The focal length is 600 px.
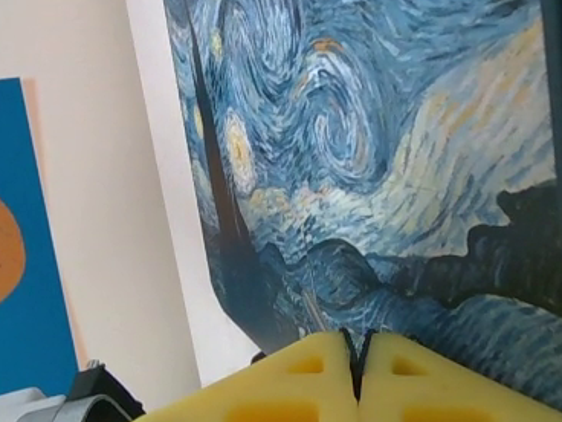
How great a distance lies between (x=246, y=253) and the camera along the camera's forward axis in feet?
0.56

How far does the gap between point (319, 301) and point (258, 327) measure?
0.05m

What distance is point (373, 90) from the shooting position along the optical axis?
91mm

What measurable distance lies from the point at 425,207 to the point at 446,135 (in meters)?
0.01

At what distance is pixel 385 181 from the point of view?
0.09m

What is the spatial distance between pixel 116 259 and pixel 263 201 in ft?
2.22

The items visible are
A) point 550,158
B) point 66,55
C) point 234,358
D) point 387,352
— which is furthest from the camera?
point 66,55

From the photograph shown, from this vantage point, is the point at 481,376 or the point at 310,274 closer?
the point at 481,376

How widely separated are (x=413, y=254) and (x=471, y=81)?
0.03 meters

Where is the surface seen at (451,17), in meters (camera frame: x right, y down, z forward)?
(0.021, -0.024, 0.070)

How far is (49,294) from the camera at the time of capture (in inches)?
30.22

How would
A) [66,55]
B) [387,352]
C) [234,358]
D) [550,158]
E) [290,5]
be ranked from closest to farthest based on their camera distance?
[550,158]
[387,352]
[290,5]
[234,358]
[66,55]

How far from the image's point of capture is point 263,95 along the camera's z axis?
0.440 ft

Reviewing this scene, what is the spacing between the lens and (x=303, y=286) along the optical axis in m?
0.14

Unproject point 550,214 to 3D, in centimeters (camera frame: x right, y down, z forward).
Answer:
(2.9, 0.1, 6.2)

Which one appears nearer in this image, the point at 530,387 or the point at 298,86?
the point at 530,387

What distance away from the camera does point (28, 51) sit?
2.484ft

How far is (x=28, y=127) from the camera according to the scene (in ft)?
2.48

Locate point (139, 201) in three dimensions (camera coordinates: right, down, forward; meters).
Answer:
(-0.179, -0.015, 0.802)

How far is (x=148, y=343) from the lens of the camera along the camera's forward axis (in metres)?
0.81

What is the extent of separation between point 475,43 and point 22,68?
0.78 metres

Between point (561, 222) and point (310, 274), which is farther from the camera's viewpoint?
point (310, 274)

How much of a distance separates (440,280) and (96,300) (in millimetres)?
750
